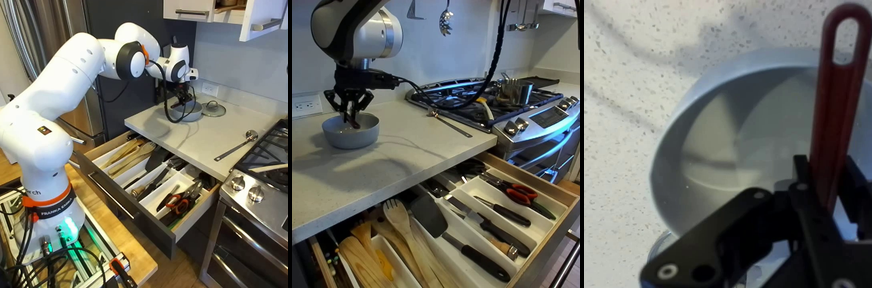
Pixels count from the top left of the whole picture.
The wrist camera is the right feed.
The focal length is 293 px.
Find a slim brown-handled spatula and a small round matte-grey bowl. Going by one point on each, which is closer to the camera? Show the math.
Slim brown-handled spatula: at (837, 112), depth ≈ 13.7 cm
Small round matte-grey bowl: at (766, 128), depth ≈ 24.5 cm
Compare the depths: 13.7 < 24.5
Answer: slim brown-handled spatula
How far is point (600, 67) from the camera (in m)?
0.20
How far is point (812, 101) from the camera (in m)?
0.24
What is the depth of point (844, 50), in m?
0.22
